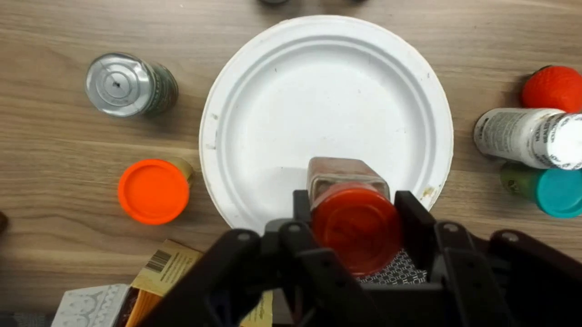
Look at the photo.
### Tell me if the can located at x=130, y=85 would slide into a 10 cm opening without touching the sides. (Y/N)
Y.

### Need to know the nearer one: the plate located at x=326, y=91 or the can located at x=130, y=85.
The can.

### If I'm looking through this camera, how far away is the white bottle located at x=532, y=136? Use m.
0.243 m.

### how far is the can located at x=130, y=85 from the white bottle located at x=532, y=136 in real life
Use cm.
28.8 cm.

